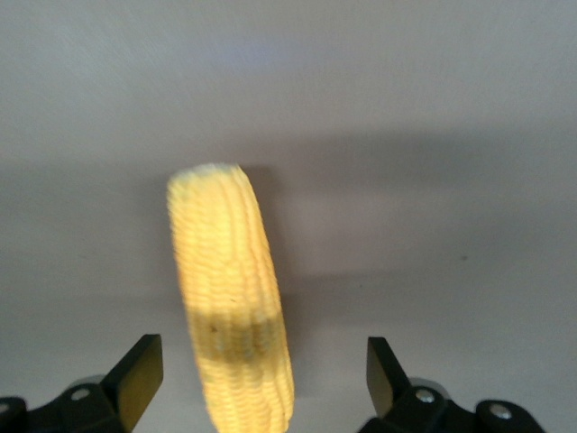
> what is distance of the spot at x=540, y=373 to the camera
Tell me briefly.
In this image, the depth of the spot at x=540, y=373 is roughly 234 millimetres.
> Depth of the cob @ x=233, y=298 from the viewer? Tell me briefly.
Relative to the camera, the cob @ x=233, y=298 sits at a depth of 164 millimetres.
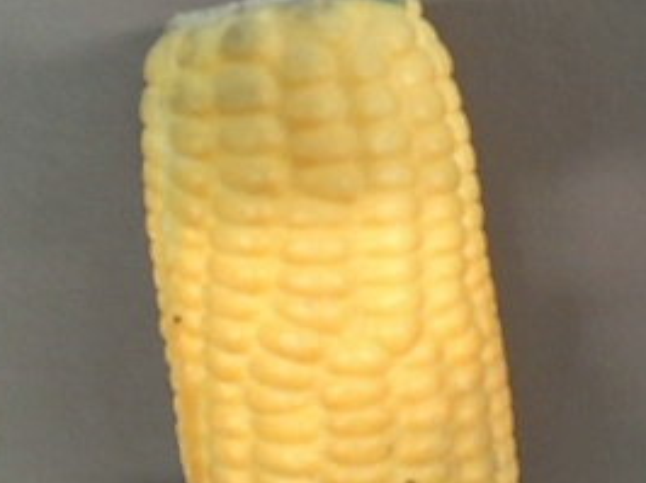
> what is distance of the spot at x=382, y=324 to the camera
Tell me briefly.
In this image, the depth of the spot at x=382, y=324 is roughly 119 millimetres.
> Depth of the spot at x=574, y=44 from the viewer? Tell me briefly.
Relative to the camera, the spot at x=574, y=44 sits at a depth of 143 millimetres.
